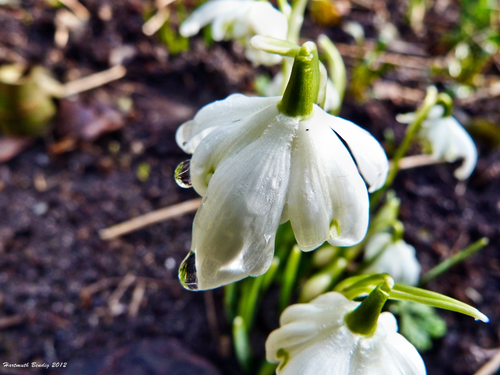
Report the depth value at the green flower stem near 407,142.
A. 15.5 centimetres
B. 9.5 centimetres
B
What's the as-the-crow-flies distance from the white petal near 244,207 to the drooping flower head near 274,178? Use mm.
5 millimetres
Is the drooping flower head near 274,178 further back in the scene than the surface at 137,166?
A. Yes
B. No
B
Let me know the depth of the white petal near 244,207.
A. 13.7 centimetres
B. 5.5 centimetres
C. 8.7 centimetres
B
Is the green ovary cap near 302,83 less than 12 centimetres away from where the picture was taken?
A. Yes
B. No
A
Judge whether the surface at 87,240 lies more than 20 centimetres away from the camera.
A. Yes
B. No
B
